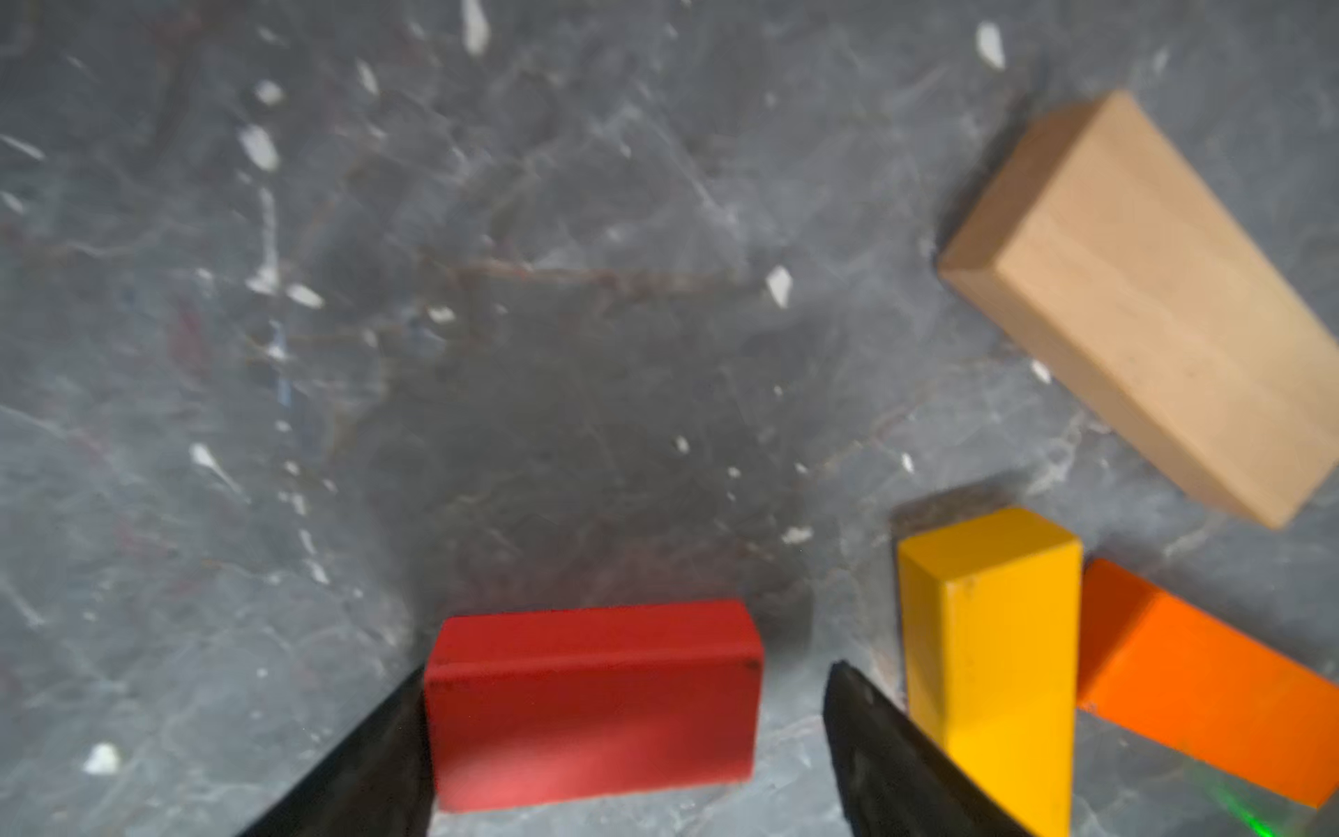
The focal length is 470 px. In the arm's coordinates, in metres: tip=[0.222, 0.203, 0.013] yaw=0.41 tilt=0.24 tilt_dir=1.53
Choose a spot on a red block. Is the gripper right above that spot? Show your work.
Red block: at (597, 702)
Spot straight below the gripper: (655, 686)
Offset right in the picture ≈ -0.011 m
Offset up in the picture ≈ 0.007 m (as if seen from straight overhead; perspective puts the point's pixel below the landing spot)
Picture right, in the arm's axes = (cos(yaw), sin(yaw)) = (cos(0.41), sin(0.41)) = (0.917, 0.399)
Picture up, in the arm's axes = (-sin(yaw), cos(yaw)) = (-0.399, 0.917)
Move = offset right × picture right + offset up × picture up = -0.011 × (0.917, 0.399) + 0.007 × (-0.399, 0.917) = (-0.013, 0.002) m
Goal = tip + move = (0.222, 0.203) + (-0.013, 0.002) = (0.209, 0.205) m
Length of the move = √((-0.013)² + 0.002²) = 0.013 m
Lined up (within 0.02 m)? 0.013 < 0.02, so yes
